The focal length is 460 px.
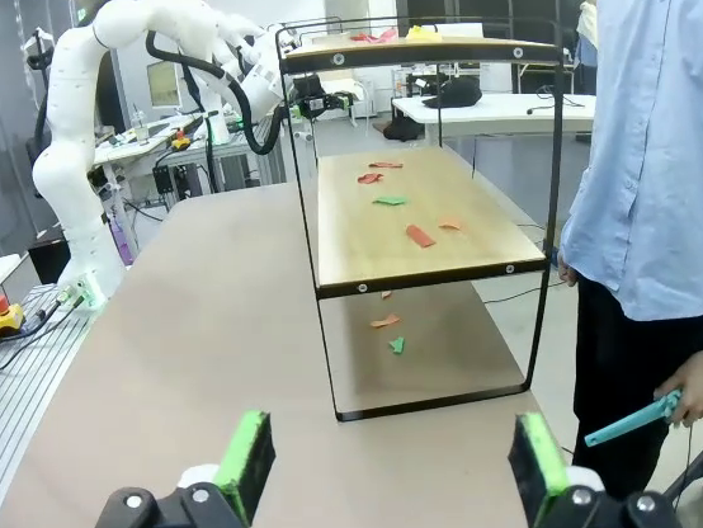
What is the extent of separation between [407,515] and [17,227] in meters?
4.333

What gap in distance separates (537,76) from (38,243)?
17.734 ft

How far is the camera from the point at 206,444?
1.428 feet

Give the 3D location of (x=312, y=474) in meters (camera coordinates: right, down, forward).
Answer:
(-0.037, 0.194, 0.395)

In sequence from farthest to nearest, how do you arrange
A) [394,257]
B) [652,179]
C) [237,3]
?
[237,3] → [652,179] → [394,257]

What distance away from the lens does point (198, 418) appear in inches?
18.56

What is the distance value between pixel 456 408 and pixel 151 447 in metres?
0.327

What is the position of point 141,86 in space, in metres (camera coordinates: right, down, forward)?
(-2.555, -2.172, 4.917)

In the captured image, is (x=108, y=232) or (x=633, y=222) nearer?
(x=633, y=222)

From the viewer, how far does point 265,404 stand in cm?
48.4

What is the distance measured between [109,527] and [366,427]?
386 mm

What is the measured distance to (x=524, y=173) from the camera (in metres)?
3.097

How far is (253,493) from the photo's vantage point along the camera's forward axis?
4.29 inches

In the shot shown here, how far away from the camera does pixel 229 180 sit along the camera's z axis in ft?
8.637

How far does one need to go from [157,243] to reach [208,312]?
351mm

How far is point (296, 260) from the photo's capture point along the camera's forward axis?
770 millimetres

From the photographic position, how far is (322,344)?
0.565 metres

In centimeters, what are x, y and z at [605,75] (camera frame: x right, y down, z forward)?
(36.3, -27.5, 55.1)

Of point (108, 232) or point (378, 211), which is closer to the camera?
point (378, 211)

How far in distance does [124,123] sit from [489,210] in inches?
208.33

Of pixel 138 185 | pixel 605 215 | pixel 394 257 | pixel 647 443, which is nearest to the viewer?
pixel 394 257

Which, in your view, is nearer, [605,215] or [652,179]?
[652,179]

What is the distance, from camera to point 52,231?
7.675 feet
